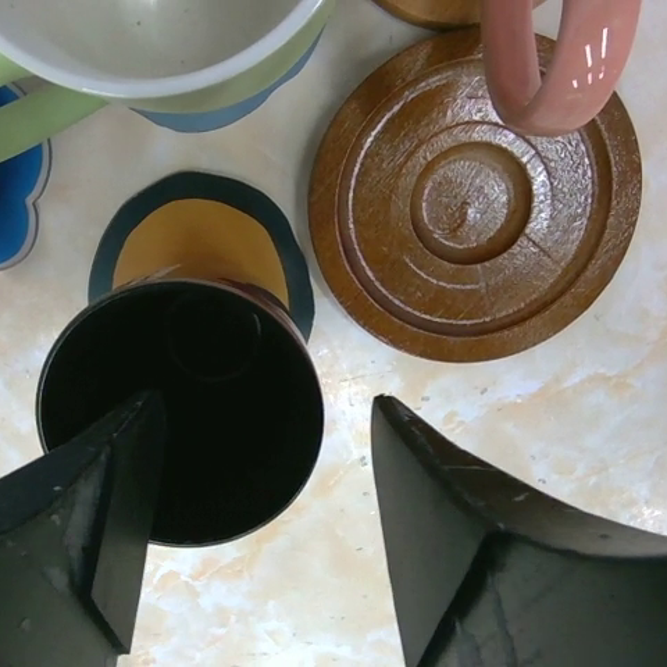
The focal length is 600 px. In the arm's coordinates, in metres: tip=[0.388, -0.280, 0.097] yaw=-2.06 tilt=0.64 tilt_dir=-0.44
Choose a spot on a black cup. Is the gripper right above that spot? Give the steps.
Black cup: pixel (199, 417)
Where the gripper would land: (268, 348)
Offset right in the image ≈ -0.022 m
Offset up in the image ≈ -0.020 m
Image right, in the arm's axes = (cos(yaw), sin(yaw)) = (cos(-2.06), sin(-2.06)) = (-0.470, -0.883)
Image up, in the arm's axes = (-sin(yaw), cos(yaw)) = (0.883, -0.470)
Move = offset right · image right + offset up · image up = -0.022 · (-0.470, -0.883) + (-0.020) · (0.883, -0.470) = (-0.007, 0.029) m
Target = tip + move = (0.388, -0.280) + (-0.007, 0.029) = (0.381, -0.251) m
Distance to move = √((-0.007)² + 0.029²) = 0.030 m
Lined up (within 0.02 m)? 0.030 ≥ 0.02, so no
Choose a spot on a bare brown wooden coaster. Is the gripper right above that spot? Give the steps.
Bare brown wooden coaster: pixel (474, 195)
Where the gripper would land: (268, 348)
Offset right in the image ≈ 0.069 m
Offset up in the image ≈ 0.053 m
Image right, in the arm's axes = (cos(yaw), sin(yaw)) = (cos(-2.06), sin(-2.06)) = (-0.470, -0.883)
Image up, in the arm's axes = (-sin(yaw), cos(yaw)) = (0.883, -0.470)
Move = offset right · image right + offset up · image up = 0.069 · (-0.470, -0.883) + 0.053 · (0.883, -0.470) = (0.014, -0.086) m
Target = tip + move = (0.388, -0.280) + (0.014, -0.086) = (0.402, -0.366) m
Distance to move = √(0.014² + (-0.086)²) = 0.087 m
Lined up (within 0.02 m)? 0.087 ≥ 0.02, so no
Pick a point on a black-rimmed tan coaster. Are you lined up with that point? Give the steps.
Black-rimmed tan coaster: pixel (206, 243)
Where the gripper would land: (268, 348)
Offset right in the image ≈ -0.023 m
Offset up in the image ≈ 0.035 m
Image right, in the arm's axes = (cos(yaw), sin(yaw)) = (cos(-2.06), sin(-2.06)) = (-0.470, -0.883)
Image up, in the arm's axes = (-sin(yaw), cos(yaw)) = (0.883, -0.470)
Move = offset right · image right + offset up · image up = -0.023 · (-0.470, -0.883) + 0.035 · (0.883, -0.470) = (0.042, 0.004) m
Target = tip + move = (0.388, -0.280) + (0.042, 0.004) = (0.430, -0.276) m
Distance to move = √(0.042² + 0.004²) = 0.042 m
Lined up (within 0.02 m)? 0.042 ≥ 0.02, so no
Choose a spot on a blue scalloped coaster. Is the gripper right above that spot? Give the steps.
Blue scalloped coaster: pixel (11, 188)
Where the gripper would land: (268, 348)
Offset right in the image ≈ -0.091 m
Offset up in the image ≈ 0.054 m
Image right, in the arm's axes = (cos(yaw), sin(yaw)) = (cos(-2.06), sin(-2.06)) = (-0.470, -0.883)
Image up, in the arm's axes = (-sin(yaw), cos(yaw)) = (0.883, -0.470)
Move = offset right · image right + offset up · image up = -0.091 · (-0.470, -0.883) + 0.054 · (0.883, -0.470) = (0.090, 0.055) m
Target = tip + move = (0.388, -0.280) + (0.090, 0.055) = (0.478, -0.225) m
Distance to move = √(0.090² + 0.055²) = 0.105 m
Lined up (within 0.02 m)? 0.105 ≥ 0.02, so no
